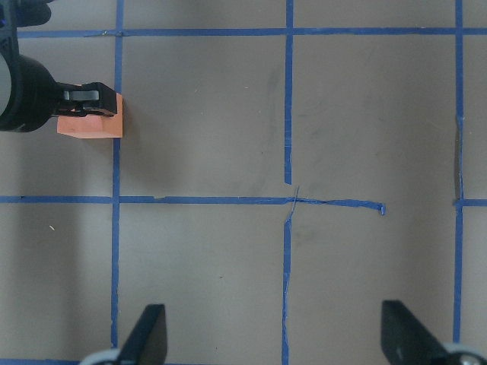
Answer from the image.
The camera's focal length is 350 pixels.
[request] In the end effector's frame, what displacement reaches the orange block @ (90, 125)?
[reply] 20.5 cm to the left, 10.0 cm up and 28.5 cm forward
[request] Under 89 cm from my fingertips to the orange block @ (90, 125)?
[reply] yes
